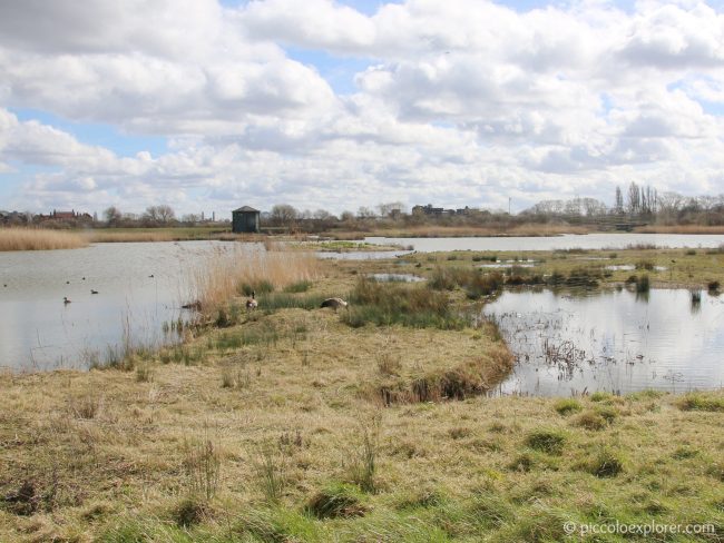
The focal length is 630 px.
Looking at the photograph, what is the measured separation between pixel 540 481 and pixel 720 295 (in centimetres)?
1911

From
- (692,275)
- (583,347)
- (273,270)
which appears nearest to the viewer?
(583,347)

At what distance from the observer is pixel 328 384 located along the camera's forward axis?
970 cm

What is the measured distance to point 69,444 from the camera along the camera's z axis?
599cm

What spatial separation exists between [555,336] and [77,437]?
11.2 m

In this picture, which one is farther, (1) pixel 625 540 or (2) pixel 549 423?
(2) pixel 549 423

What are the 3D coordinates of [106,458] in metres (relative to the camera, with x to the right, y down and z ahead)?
(-2.28, 1.68, 5.67)

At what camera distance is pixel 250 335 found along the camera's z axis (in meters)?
13.5

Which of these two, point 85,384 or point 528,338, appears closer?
point 85,384

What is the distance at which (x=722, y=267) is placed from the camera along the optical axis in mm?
28125

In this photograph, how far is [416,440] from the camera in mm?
6262

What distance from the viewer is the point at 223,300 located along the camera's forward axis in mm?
18875

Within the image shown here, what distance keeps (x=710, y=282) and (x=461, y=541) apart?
915 inches

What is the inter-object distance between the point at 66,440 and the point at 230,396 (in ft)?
9.56

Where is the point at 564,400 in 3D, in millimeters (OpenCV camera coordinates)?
(2560, 1629, 8031)

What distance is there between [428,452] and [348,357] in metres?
5.78

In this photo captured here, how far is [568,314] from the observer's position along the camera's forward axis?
17.8 metres

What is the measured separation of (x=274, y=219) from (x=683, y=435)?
236 feet

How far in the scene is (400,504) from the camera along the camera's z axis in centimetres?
458

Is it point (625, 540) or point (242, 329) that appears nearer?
point (625, 540)

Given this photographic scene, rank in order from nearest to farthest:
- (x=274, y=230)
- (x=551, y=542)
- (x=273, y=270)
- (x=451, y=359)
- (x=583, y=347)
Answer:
(x=551, y=542), (x=451, y=359), (x=583, y=347), (x=273, y=270), (x=274, y=230)

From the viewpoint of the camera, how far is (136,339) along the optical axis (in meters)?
14.6

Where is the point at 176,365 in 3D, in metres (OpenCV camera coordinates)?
(-3.23, 1.64, 11.03)
